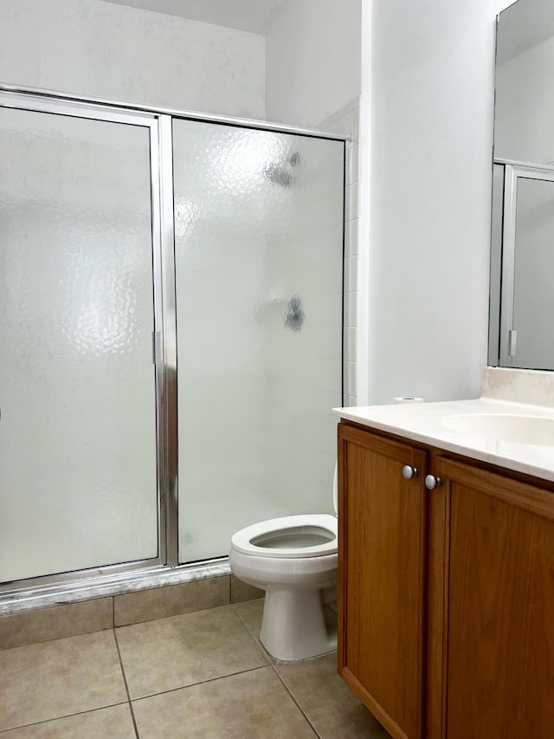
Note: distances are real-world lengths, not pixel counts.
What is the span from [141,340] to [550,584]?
5.36 feet

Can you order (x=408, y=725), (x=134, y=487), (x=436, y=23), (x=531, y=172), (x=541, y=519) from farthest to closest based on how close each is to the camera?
1. (x=134, y=487)
2. (x=436, y=23)
3. (x=531, y=172)
4. (x=408, y=725)
5. (x=541, y=519)

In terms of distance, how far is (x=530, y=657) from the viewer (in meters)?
0.87

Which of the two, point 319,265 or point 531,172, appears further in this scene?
point 319,265

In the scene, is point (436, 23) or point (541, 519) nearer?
point (541, 519)

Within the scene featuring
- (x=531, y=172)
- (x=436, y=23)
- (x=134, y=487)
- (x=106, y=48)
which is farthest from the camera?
(x=106, y=48)

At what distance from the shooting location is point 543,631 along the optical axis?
2.77 feet

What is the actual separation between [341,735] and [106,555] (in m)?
1.09

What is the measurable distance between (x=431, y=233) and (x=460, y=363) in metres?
0.46

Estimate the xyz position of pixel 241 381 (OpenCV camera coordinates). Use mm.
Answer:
(-146, 49, 2256)

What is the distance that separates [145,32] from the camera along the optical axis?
9.35 feet

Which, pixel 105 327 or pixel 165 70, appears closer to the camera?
pixel 105 327

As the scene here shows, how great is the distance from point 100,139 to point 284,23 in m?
1.40

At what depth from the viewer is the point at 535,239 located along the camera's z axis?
1.50 m

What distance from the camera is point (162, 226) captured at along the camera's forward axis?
6.84 ft

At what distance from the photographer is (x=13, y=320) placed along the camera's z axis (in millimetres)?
1968

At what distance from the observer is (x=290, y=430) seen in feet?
7.74

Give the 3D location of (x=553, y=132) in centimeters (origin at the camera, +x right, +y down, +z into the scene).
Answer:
(71, -61, 142)

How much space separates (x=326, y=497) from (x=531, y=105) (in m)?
1.61

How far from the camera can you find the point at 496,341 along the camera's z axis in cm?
162

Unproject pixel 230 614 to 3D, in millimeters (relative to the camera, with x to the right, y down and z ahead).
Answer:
(-177, 935, 2123)

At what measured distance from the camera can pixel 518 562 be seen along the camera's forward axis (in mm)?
894

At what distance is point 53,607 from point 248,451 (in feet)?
2.94
